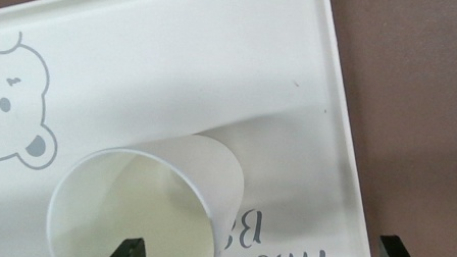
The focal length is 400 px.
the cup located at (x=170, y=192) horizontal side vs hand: left
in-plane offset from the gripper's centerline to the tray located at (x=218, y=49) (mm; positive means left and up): 29, 81
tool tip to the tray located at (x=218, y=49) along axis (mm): 80
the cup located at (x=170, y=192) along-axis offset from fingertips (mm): 79
